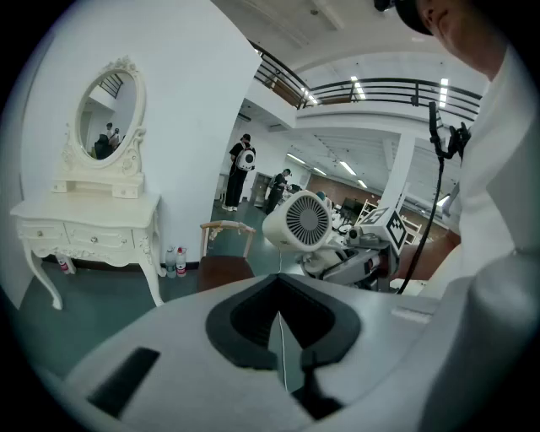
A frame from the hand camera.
Query: Which one's further back, pixel <354, 238> or pixel <251, 174>? Format: JSON
Result: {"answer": "pixel <251, 174>"}
Query: Estimate the camera's range to pixel <307, 143>. (in m) Format: JSON
Result: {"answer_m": 3.363}
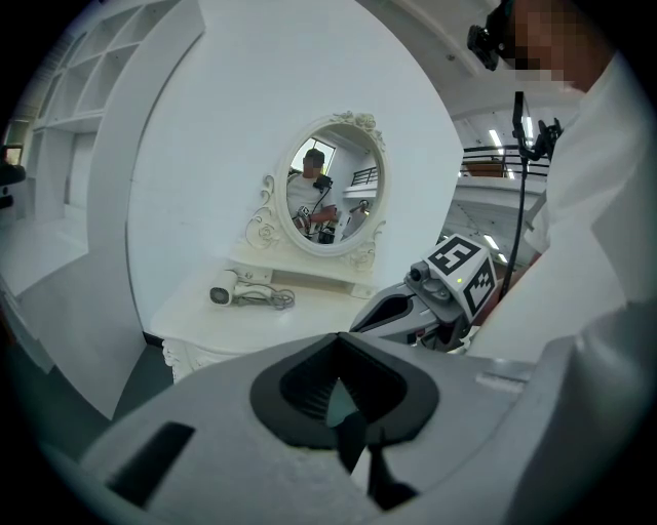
Query: Which one's further back, pixel <256, 305> or pixel <255, 202>? Format: JSON
Result: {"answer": "pixel <255, 202>"}
Query: Estimate the camera's range to pixel <218, 351>. (in m) Format: JSON
Result: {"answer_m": 0.275}
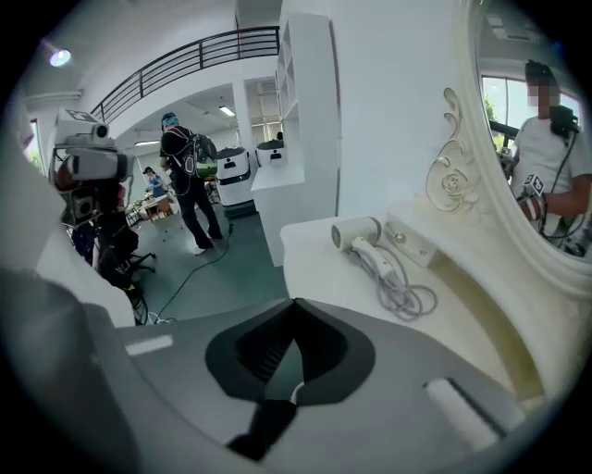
Query: Which one's further back, pixel <218, 254> or pixel <271, 246>? Format: JSON
Result: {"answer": "pixel <218, 254>"}
Query: Estimate the camera's range to pixel <266, 243>. (in m) Format: JSON
Result: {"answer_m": 1.662}
